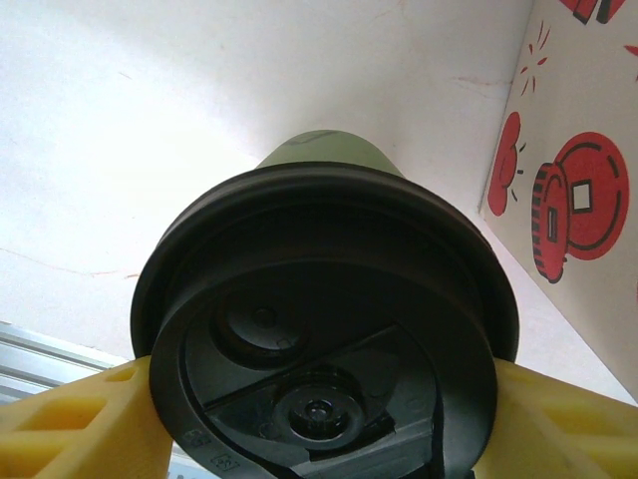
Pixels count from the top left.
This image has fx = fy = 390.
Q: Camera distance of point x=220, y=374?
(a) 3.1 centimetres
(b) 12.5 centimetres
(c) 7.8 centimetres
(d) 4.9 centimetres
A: c
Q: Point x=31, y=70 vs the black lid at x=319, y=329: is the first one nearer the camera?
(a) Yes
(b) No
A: b
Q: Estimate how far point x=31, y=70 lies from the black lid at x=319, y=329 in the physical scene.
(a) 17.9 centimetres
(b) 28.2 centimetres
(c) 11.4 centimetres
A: a
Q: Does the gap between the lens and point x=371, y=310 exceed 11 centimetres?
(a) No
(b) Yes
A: a
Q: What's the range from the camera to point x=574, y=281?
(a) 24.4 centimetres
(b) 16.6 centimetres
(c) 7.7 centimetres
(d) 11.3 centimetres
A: d
